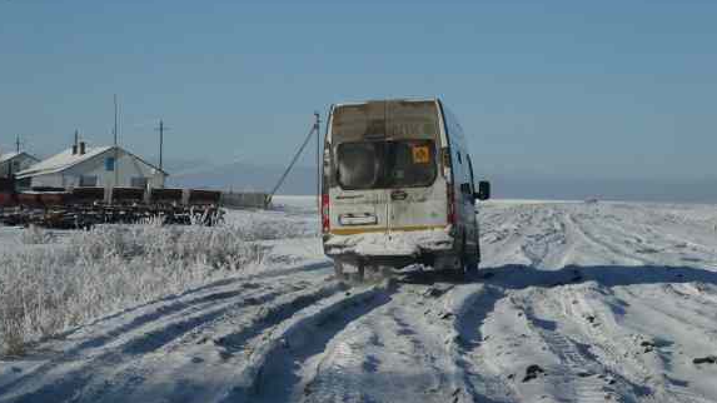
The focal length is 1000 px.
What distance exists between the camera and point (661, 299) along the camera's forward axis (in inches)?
479

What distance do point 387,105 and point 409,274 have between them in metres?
3.71

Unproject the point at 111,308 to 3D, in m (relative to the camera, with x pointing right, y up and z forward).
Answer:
(-2.88, -1.25, 11.60)

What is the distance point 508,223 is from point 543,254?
18.9 metres

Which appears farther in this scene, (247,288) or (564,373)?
(247,288)

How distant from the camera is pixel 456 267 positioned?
1517 centimetres

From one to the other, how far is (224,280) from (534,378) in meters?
8.80

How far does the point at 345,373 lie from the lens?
712 cm

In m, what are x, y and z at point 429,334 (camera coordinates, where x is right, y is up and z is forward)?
(0.66, -1.23, 9.20)

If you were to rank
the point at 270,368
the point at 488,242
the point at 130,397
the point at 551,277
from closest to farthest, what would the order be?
the point at 130,397 < the point at 270,368 < the point at 551,277 < the point at 488,242

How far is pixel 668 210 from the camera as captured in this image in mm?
78928

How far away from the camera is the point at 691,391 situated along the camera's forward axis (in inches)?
258

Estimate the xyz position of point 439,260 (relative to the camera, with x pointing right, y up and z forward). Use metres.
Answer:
(1.21, -0.89, 14.85)

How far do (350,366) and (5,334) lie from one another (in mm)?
3968

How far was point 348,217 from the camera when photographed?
14.9 meters

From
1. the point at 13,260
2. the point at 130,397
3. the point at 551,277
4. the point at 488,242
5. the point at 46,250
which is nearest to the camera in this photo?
the point at 130,397

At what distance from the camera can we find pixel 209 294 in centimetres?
1269

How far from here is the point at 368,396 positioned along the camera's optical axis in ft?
20.8

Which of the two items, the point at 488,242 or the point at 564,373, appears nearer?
the point at 564,373

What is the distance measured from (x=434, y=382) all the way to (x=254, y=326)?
335 centimetres

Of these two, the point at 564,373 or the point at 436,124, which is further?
the point at 436,124

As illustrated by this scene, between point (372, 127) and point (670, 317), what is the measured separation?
233 inches

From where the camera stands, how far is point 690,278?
597 inches
